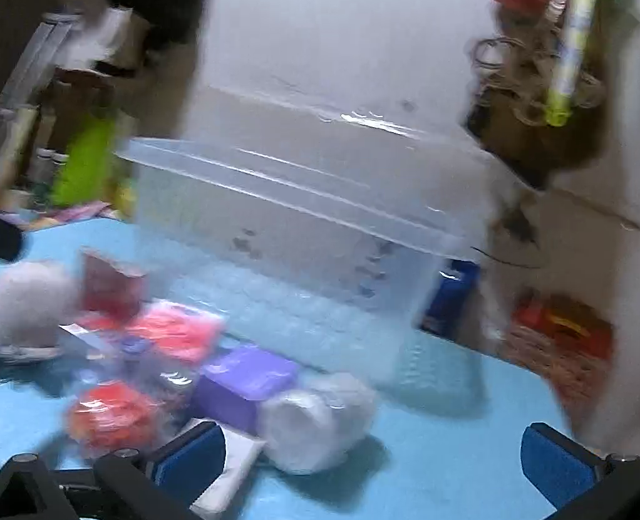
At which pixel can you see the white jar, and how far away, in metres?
(318, 421), 0.200 metres

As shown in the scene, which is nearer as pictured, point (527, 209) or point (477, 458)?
point (477, 458)

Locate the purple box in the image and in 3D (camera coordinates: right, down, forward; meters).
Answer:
(246, 381), at (-0.038, 0.060, 0.229)

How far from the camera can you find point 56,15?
1.369 metres

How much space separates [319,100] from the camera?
3.716ft

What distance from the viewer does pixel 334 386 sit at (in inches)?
9.24

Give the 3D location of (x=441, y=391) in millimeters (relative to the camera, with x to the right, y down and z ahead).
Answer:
(97, 105, 355)

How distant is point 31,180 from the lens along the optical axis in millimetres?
1350

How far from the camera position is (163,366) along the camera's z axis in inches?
8.87

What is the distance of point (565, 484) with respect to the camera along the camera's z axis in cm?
9.1

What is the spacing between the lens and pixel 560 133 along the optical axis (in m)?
0.737

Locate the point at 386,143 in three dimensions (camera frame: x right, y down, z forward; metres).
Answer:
(0.154, -0.280, 1.087)

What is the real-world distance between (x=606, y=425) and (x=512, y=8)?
1.035 meters

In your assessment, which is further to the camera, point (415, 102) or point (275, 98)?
point (275, 98)

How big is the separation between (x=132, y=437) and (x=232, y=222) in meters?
0.174

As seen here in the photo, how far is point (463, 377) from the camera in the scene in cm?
39.2

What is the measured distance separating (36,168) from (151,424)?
4.903 feet

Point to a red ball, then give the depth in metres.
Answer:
(111, 415), 0.182 metres

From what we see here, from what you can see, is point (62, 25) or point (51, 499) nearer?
point (51, 499)

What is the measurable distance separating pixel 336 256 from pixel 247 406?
12.5 centimetres
